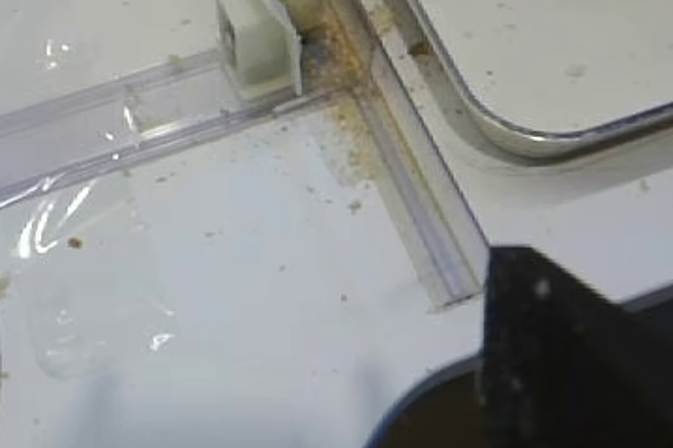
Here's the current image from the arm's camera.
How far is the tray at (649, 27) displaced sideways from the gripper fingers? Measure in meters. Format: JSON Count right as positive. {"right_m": 0.150}
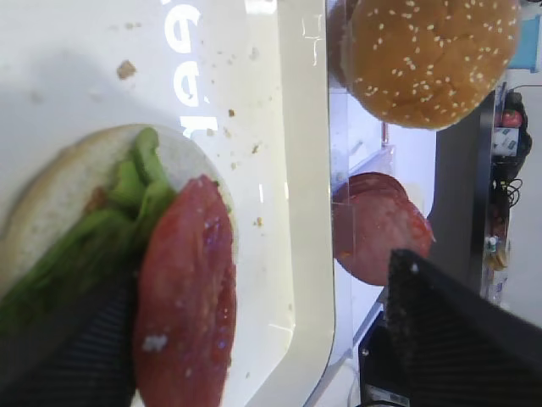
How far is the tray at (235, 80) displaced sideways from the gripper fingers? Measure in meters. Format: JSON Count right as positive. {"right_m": -0.017}
